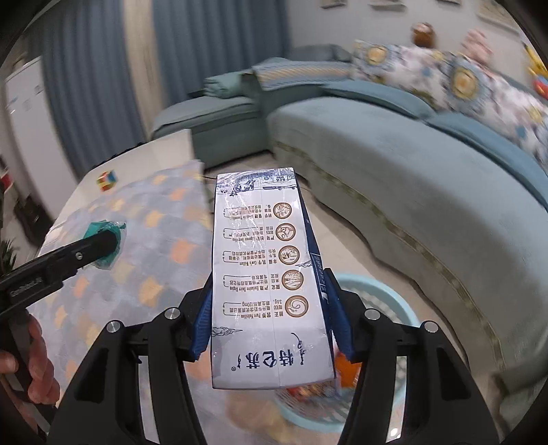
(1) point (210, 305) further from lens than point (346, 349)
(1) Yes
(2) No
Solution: 1
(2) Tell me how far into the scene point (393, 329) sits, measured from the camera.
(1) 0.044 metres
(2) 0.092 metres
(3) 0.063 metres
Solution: 3
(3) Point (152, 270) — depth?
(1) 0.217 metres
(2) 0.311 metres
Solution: 2
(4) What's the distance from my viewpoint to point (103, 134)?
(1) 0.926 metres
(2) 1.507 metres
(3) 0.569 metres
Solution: 2
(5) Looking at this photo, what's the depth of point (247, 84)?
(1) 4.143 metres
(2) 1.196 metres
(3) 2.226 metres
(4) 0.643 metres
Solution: 2
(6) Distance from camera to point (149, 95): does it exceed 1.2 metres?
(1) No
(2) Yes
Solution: 2
